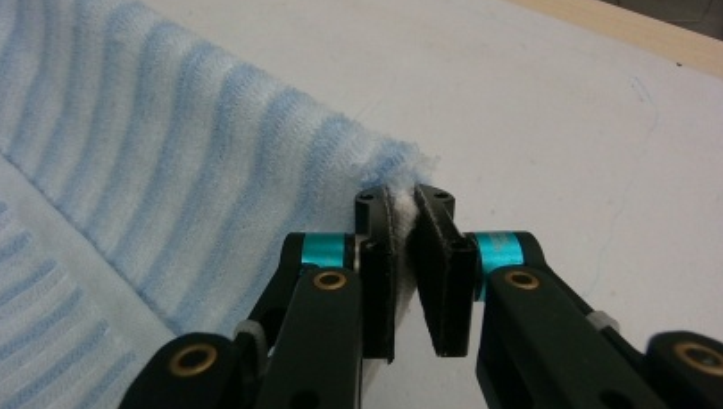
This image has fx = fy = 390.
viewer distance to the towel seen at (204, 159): 14.3 cm
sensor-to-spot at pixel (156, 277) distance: 14.1 cm
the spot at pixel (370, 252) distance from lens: 7.6 cm
